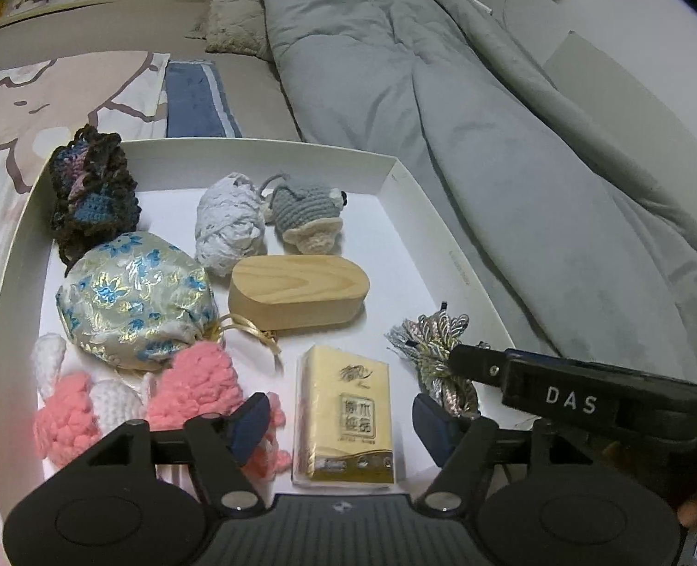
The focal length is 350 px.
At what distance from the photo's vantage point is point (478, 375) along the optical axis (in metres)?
0.143

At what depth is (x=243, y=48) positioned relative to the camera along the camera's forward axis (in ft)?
1.812

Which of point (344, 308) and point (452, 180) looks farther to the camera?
point (452, 180)

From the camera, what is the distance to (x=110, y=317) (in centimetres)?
14.6

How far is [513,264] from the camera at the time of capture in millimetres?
246

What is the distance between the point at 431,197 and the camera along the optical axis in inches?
12.23

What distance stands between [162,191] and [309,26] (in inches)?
16.12

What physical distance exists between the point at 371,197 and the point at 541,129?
257 millimetres

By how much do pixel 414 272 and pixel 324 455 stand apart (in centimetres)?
19.3

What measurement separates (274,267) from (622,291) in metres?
0.272

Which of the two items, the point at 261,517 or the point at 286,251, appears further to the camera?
the point at 286,251

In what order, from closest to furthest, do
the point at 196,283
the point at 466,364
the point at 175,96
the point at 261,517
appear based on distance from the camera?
the point at 261,517 → the point at 466,364 → the point at 196,283 → the point at 175,96

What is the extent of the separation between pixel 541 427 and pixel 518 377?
36 mm

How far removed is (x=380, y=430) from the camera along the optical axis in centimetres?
17.4

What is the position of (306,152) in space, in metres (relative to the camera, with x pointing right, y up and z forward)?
(-0.036, 0.116, 0.287)

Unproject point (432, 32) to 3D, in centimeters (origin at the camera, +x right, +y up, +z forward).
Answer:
(14.9, 45.4, 48.0)

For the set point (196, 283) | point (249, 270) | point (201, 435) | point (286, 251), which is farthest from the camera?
point (286, 251)

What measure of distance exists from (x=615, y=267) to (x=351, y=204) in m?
0.256

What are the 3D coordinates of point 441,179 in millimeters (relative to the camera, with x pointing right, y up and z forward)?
(88, 101, 312)

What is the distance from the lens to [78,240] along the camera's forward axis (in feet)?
0.546

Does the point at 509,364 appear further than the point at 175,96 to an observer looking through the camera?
No

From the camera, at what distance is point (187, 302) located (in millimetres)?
167

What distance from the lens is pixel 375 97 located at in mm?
366
